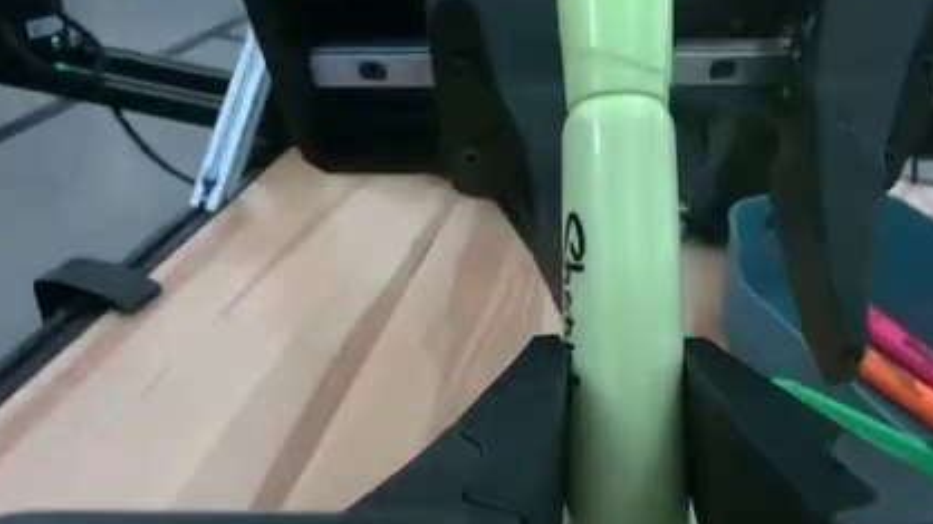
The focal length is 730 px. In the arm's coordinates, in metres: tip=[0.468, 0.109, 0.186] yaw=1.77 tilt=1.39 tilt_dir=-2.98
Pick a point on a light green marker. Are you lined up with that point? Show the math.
Light green marker: pixel (619, 212)
Spot straight below the gripper: (623, 360)
Offset right in the image ≈ -0.006 m
Offset up in the image ≈ 0.001 m
Image right, in the arm's axes = (cos(yaw), sin(yaw)) = (cos(1.77), sin(1.77)) = (-0.198, 0.980)
Image up, in the arm's axes = (-sin(yaw), cos(yaw)) = (-0.980, -0.198)
Move = offset right × image right + offset up × image up = -0.006 × (-0.198, 0.980) + 0.001 × (-0.980, -0.198) = (0.000, -0.006) m
New position = tip + move = (0.468, 0.109) + (0.000, -0.006) = (0.468, 0.103) m
Distance to move = √(0.000² + (-0.006)²) = 0.006 m
Lined up (within 0.02 m)? 0.006 < 0.02, so yes
